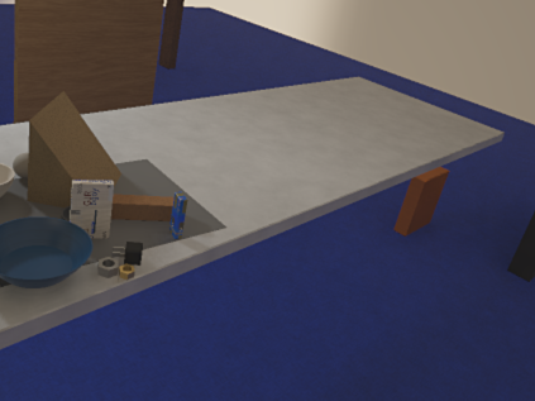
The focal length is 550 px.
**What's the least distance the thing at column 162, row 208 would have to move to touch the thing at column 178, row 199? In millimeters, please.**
about 23 millimeters

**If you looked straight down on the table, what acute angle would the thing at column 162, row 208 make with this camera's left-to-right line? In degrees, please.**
about 15 deg

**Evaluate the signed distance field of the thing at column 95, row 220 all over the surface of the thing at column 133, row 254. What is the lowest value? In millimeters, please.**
about 43 millimeters

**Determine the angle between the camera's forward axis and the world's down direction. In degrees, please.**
about 62 deg

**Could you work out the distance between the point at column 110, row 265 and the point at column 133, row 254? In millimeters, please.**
about 33 millimeters

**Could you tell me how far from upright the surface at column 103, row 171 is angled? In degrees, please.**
about 40 deg

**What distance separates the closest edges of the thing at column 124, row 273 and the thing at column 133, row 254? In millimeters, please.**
about 8 millimeters

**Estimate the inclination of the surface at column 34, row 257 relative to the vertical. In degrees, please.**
about 90 deg

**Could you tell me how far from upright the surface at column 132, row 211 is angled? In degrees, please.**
about 0 deg

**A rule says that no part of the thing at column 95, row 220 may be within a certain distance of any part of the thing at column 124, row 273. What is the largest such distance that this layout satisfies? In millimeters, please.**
about 75 millimeters

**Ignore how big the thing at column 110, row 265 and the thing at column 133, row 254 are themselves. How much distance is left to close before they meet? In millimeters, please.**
about 6 millimeters

